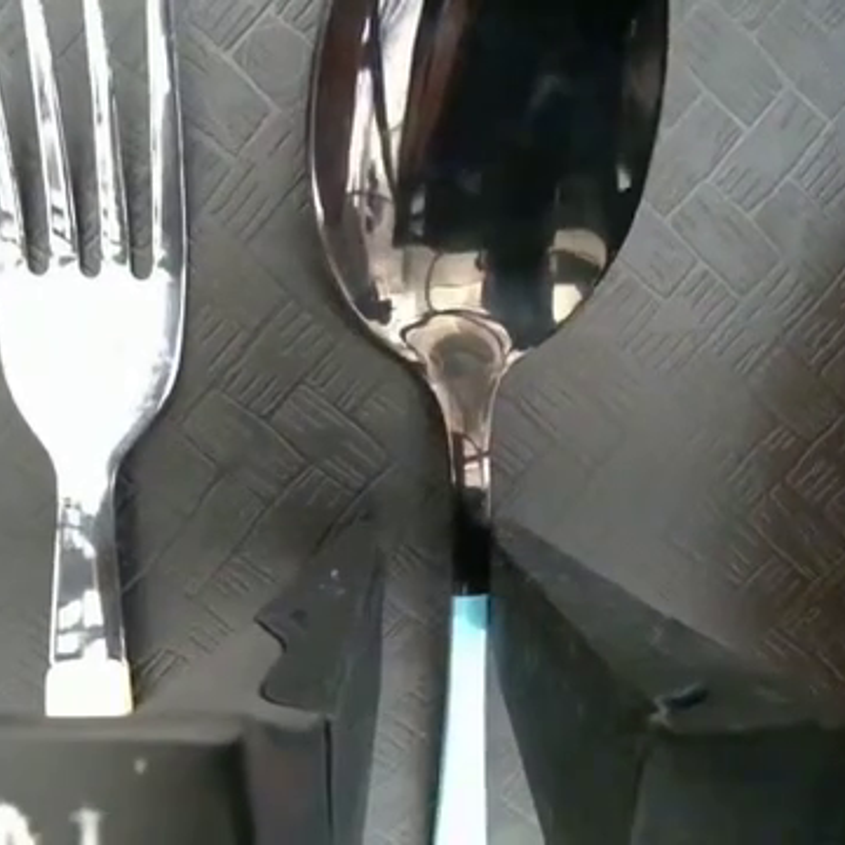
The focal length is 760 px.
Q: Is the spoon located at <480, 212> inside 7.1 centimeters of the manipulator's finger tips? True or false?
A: true
